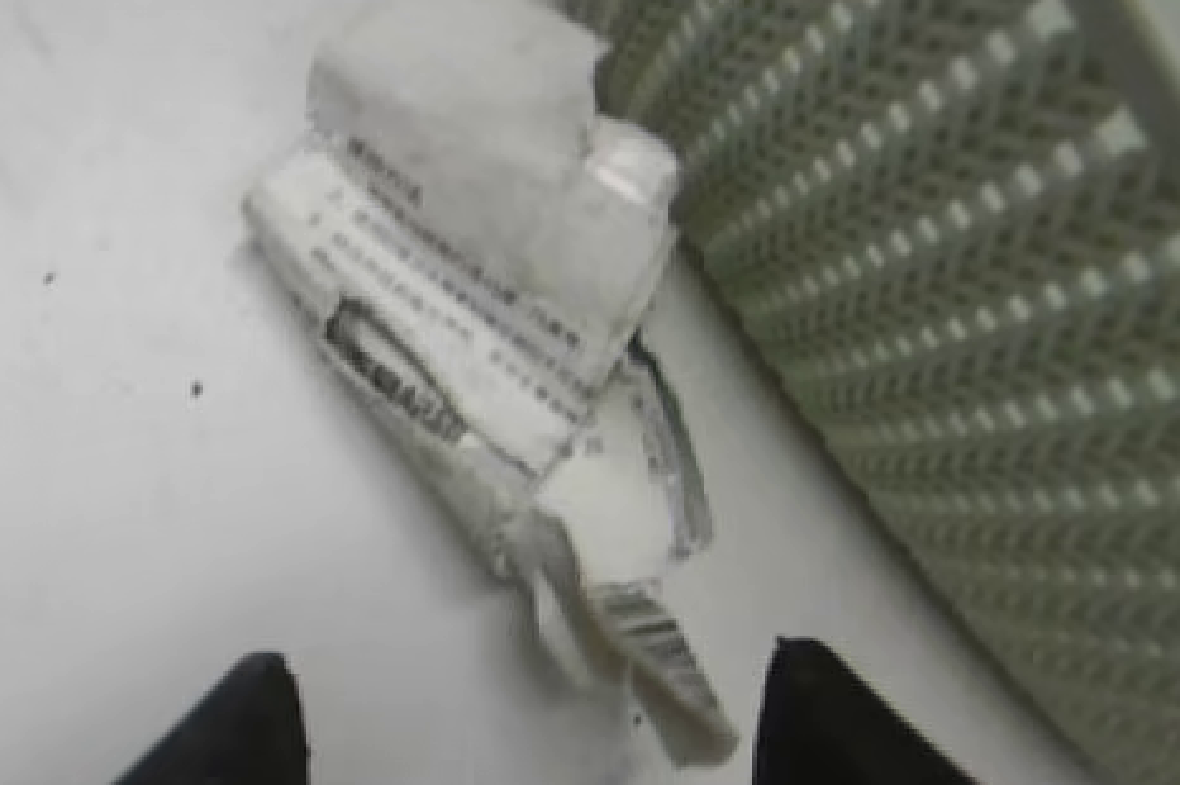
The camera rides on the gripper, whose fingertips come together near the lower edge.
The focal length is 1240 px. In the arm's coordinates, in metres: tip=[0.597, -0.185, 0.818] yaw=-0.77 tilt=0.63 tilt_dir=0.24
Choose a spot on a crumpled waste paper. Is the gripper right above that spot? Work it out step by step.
Crumpled waste paper: pixel (484, 335)
Spot straight below the gripper: (423, 716)
Offset right in the picture ≈ 0.004 m
Offset up in the picture ≈ 0.047 m
Picture right, in the arm's axes = (cos(yaw), sin(yaw)) = (cos(-0.77), sin(-0.77)) = (0.718, -0.696)
Picture up, in the arm's axes = (-sin(yaw), cos(yaw)) = (0.696, 0.718)
Move = offset right * picture right + offset up * picture up = 0.004 * (0.718, -0.696) + 0.047 * (0.696, 0.718) = (0.036, 0.031) m
Goal = tip + move = (0.597, -0.185) + (0.036, 0.031) = (0.633, -0.154) m
Distance to move = sqrt(0.036^2 + 0.031^2) = 0.048 m
Lined up (within 0.02 m)? 0.048 >= 0.02, so no
